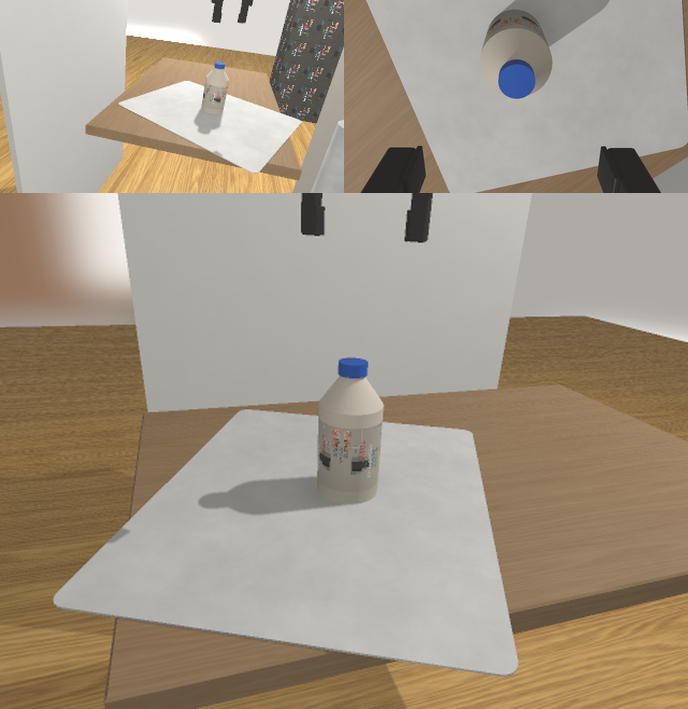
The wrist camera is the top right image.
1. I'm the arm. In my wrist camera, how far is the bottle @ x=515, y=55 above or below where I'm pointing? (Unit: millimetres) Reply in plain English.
Nudge it 12 mm up.
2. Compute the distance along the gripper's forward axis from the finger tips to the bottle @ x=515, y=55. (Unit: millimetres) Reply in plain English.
Looks like 134 mm.
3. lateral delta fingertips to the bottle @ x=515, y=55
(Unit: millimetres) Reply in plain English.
It's 3 mm to the right.
